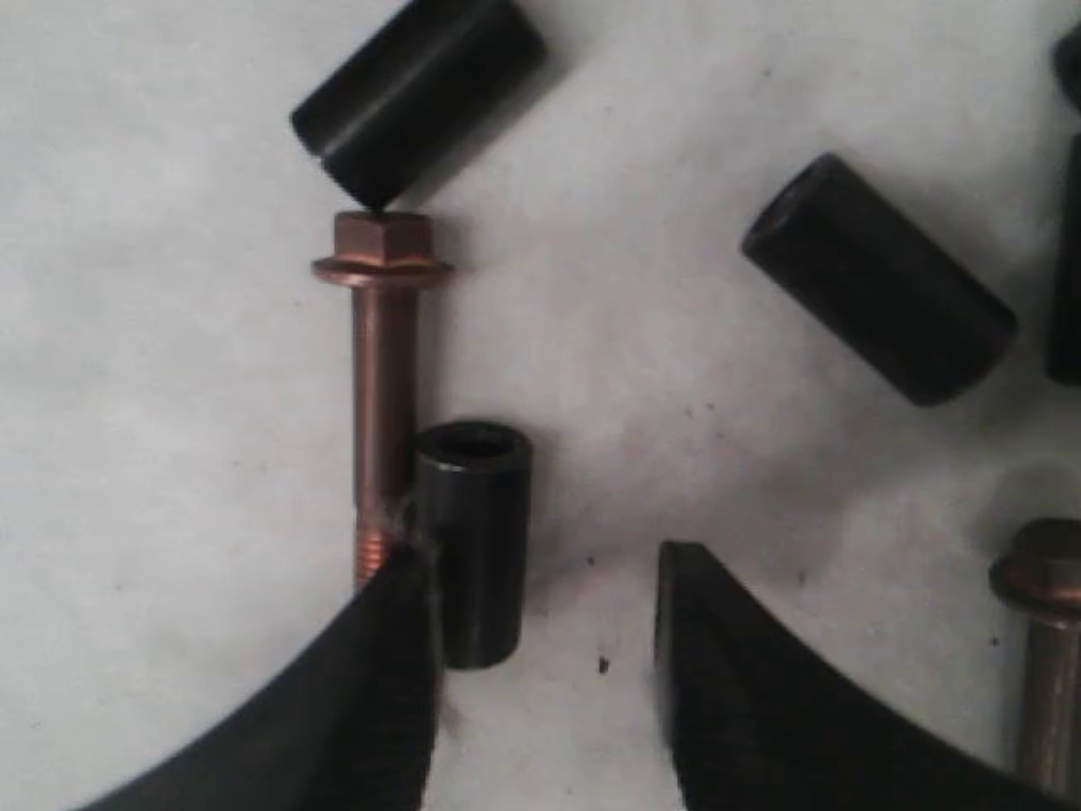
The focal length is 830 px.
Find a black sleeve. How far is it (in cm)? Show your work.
Pixel: (475, 541)
Opposite edges: (474, 419), (474, 668)
Apparent size = 668 - 419 = 249 px
Physical size ~ 3.7 cm
Depth = focal length * physical size / apparent size = 830 * 3.7 / 249 = 12.3 cm
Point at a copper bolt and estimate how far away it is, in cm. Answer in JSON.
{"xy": [387, 391], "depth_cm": 12.5}
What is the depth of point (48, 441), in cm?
14.5
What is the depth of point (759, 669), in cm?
8.1
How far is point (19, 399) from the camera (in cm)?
14.4
